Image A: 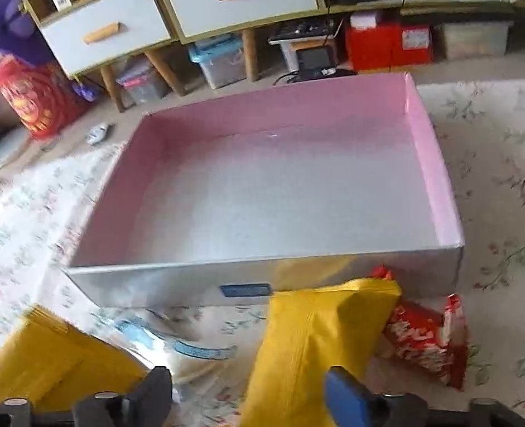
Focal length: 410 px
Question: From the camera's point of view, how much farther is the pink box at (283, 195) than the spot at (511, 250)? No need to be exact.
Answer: 0.09 meters.

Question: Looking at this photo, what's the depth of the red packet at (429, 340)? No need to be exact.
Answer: 0.19 meters.

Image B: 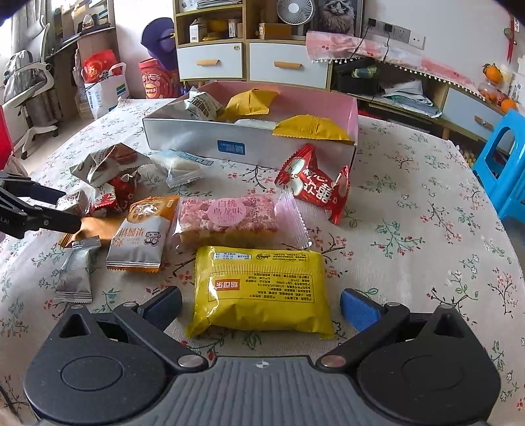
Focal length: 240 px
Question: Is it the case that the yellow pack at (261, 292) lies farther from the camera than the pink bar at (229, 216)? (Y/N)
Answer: N.

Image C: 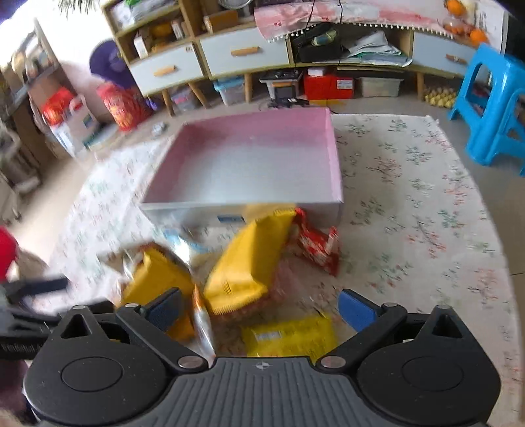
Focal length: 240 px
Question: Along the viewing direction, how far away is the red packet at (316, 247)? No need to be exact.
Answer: 0.24 meters.

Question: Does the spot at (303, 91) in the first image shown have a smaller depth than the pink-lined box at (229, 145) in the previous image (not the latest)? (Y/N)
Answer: N.

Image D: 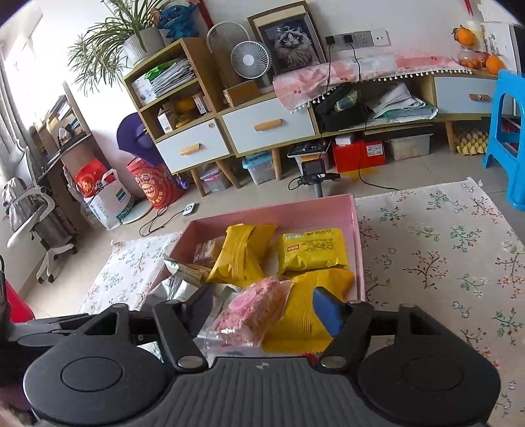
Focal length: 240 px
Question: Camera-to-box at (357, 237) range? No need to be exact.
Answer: 0.24 meters.

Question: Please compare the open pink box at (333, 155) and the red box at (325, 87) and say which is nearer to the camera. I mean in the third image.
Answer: The open pink box.

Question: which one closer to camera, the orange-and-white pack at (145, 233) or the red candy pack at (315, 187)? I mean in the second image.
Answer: The orange-and-white pack.

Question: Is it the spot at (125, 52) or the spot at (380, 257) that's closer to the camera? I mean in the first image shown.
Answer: The spot at (380, 257).

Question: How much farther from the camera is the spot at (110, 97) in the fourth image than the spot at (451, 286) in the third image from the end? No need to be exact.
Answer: 1.03 meters.

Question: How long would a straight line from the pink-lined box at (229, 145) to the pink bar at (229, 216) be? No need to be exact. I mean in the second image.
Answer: 0.11 meters.

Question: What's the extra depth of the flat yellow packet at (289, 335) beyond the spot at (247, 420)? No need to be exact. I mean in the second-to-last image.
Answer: 0.16 meters.

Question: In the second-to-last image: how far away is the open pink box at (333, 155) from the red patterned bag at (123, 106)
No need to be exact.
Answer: 1.37 meters.

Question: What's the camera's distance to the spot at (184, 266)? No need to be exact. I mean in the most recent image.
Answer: 0.29 meters.

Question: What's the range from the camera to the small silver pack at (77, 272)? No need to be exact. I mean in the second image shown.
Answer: 0.15 meters.

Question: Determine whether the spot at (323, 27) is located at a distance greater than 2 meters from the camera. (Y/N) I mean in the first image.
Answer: N.

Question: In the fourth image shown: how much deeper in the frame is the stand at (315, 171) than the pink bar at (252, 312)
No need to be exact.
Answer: 0.68 meters.

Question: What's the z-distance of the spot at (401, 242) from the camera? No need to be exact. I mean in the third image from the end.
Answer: 0.19 meters.

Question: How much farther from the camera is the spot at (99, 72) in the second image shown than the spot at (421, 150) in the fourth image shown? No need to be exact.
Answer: 0.18 meters.

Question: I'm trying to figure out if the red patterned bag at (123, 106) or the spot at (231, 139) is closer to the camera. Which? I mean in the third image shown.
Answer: The spot at (231, 139).

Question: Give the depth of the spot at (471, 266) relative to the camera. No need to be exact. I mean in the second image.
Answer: 0.16 meters.

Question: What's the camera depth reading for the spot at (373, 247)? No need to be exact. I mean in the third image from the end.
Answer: 0.18 meters.

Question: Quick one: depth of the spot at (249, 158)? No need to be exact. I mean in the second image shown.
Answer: 0.25 meters.

